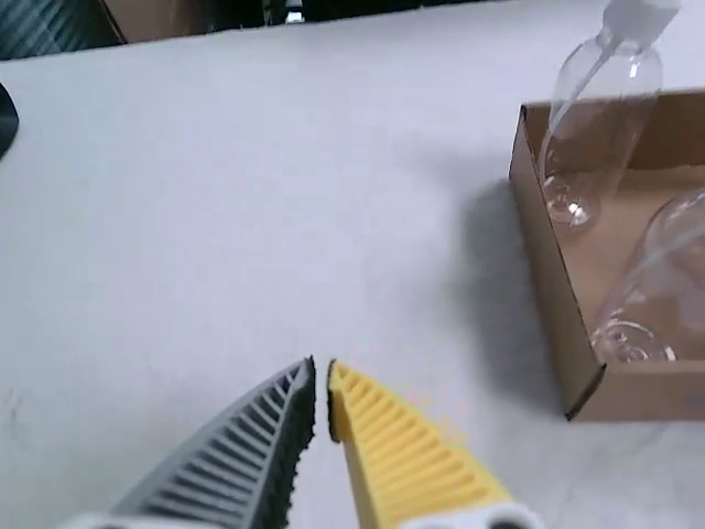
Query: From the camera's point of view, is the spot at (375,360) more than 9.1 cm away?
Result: Yes.
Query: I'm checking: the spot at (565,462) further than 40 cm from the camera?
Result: No.
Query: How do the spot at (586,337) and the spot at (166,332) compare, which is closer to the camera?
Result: The spot at (586,337).
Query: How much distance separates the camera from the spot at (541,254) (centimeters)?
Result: 21.3 cm.
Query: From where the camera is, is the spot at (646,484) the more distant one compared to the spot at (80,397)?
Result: No.
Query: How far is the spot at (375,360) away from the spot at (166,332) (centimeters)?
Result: 9.8 cm.
